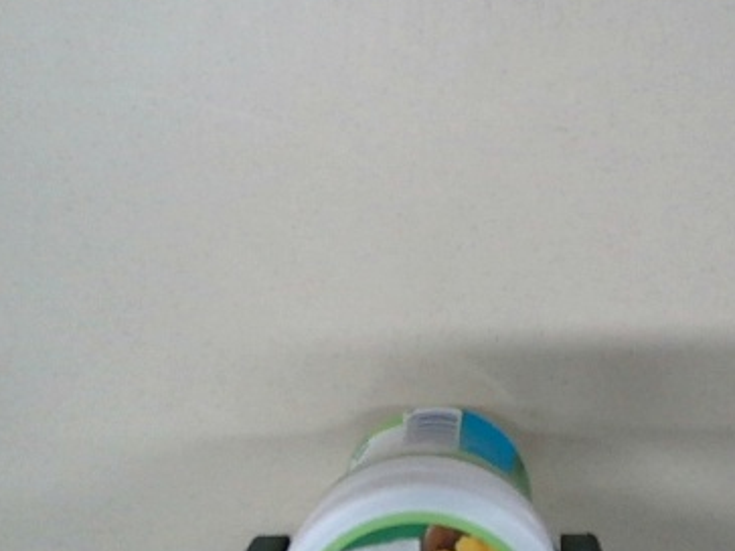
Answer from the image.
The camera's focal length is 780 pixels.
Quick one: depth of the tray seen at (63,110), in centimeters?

23.0 cm

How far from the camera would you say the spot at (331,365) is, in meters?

0.225 m

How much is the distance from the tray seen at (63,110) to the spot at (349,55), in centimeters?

8.1 cm

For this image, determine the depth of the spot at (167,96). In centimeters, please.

22.6 cm

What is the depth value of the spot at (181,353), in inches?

9.1 in

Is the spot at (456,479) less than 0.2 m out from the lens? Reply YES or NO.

YES

